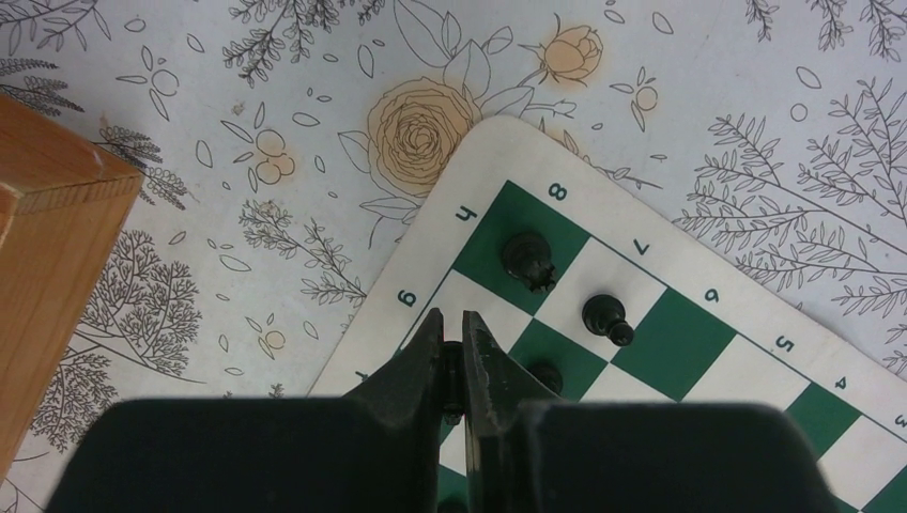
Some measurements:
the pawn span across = 14 millimetres
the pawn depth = 167 millimetres
